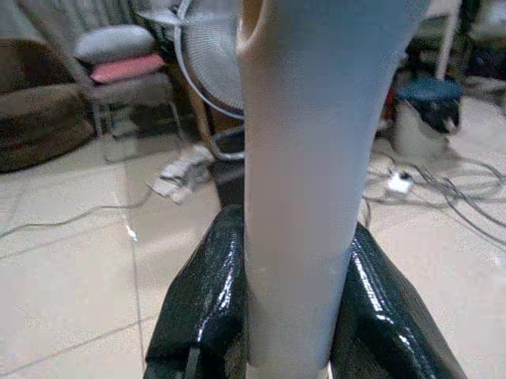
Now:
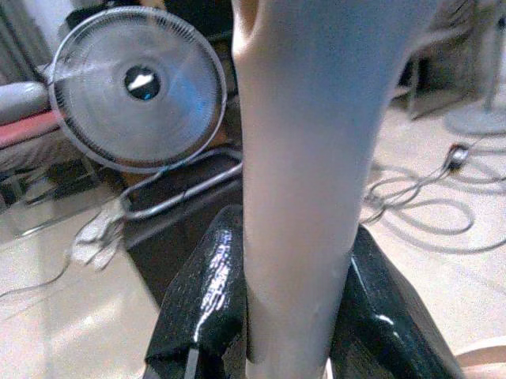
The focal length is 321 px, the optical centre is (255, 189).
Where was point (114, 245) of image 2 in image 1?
[192, 184]
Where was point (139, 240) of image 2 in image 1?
[228, 179]
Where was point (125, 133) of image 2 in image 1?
[231, 80]
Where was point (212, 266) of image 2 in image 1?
on the gripper
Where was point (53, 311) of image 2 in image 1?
[137, 229]
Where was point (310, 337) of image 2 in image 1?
on the gripper
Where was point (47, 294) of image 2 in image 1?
[132, 215]
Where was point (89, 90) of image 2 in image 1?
[208, 36]
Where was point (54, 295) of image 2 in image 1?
[138, 217]
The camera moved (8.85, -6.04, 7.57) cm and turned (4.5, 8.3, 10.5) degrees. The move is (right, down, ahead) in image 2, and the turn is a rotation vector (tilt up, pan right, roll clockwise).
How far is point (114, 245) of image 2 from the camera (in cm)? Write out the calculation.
Same point in image 1: (192, 184)
Lens distortion: small
With the camera's turn undone = (192, 184) rotated by (-4.5, -8.3, -10.5) degrees = (144, 226)
Parallax in x = 144 - 114 = 30 px
Pixels from centre = 144 - 255 = -111 px
Depth = (focal length * move right - pixels from centre * move ahead) / parallax = (321 * 8.85 - (-111) * 7.57) / 30 = (2840.85 - (-840.27)) / 30 = 3681.12 / 30 = 122.7 cm
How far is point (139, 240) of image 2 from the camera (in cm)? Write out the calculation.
Same point in image 1: (228, 179)
Lens distortion: small
With the camera's turn undone = (228, 179) rotated by (-4.5, -8.3, -10.5) degrees = (181, 214)
Parallax in x = 181 - 139 = 42 px
Pixels from centre = 181 - 255 = -74 px
Depth = (focal length * move right - pixels from centre * move ahead) / parallax = (321 * 8.85 - (-74) * 7.57) / 42 = (2840.85 - (-560.18)) / 42 = 3401.03 / 42 = 81.0 cm
